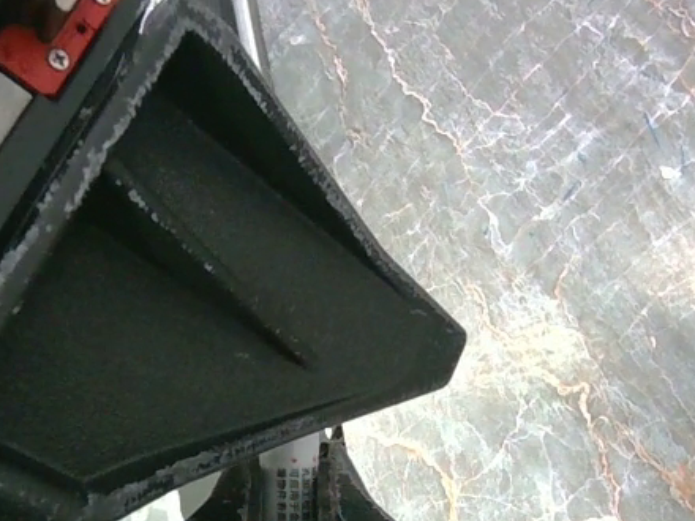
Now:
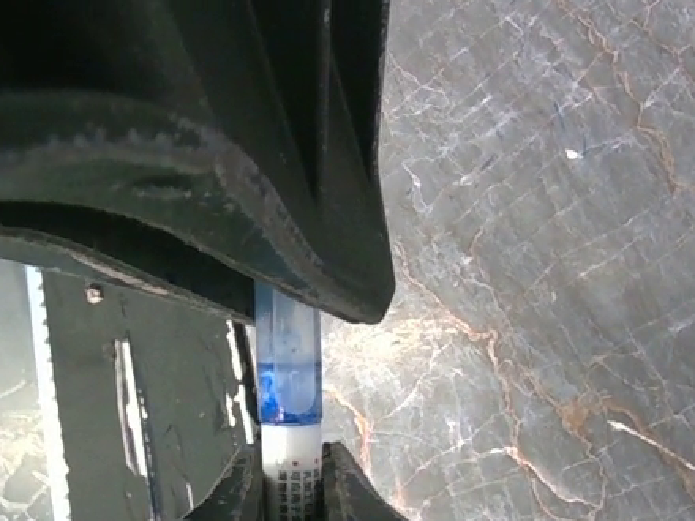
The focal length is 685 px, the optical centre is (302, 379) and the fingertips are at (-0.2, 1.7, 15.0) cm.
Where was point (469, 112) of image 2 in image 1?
[547, 136]
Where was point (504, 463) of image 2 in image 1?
out of view
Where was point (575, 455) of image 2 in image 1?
out of view
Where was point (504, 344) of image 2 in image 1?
[598, 399]
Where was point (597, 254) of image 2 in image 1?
out of view
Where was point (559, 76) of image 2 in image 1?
[649, 81]
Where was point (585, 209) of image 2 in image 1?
[686, 236]
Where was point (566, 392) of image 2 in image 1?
[673, 454]
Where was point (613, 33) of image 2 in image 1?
out of view
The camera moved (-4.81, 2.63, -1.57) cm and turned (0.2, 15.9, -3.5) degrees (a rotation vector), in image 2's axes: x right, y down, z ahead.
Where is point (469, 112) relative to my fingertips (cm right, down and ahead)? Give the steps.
Match in image 1: (547, 136)
Lens distortion: small
Without the rotation = (547, 136) rotated by (-0.2, -15.9, 3.5) degrees = (360, 162)
Disparity in x = 360 - 469 = -109 px
Pixels from centre = 360 - 302 = 58 px
Depth = (focal length × move right - pixels from centre × move ahead) / disparity = (685 × (-4.81) - 58 × (-1.57)) / (-109) = (-3294.85 - (-91.06)) / (-109) = -3203.79 / (-109) = 29.4 cm
Right of the camera = (x - centre x) × depth / focal length = (469 - 302) × 29.4 / 685 = 7.2 cm
Down from the camera = (y - centre y) × depth / focal length = (112 - 379) × 29.4 / 685 = -11.5 cm
Offset = (right, down, depth) - fingertips = (7.2, -11.5, 29.4) - (-0.2, 1.7, 15.0) = (7.4, -13.2, 14.4) cm
Between the fingers? no
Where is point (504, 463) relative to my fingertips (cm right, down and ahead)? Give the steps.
Match in image 1: out of view, so can't triangulate
Estimated depth ≈ 27.5 cm
Right of the camera = (x - centre x) × depth / focal length = (504 - 302) × 27.5 / 685 = 8.1 cm
Down from the camera = (y - centre y) × depth / focal length = (463 - 379) × 27.5 / 685 = 3.4 cm
Offset = (right, down, depth) - fingertips = (8.1, 3.4, 27.5) - (-0.2, 1.7, 15.0) = (8.3, 1.7, 12.5) cm
Between the fingers? no
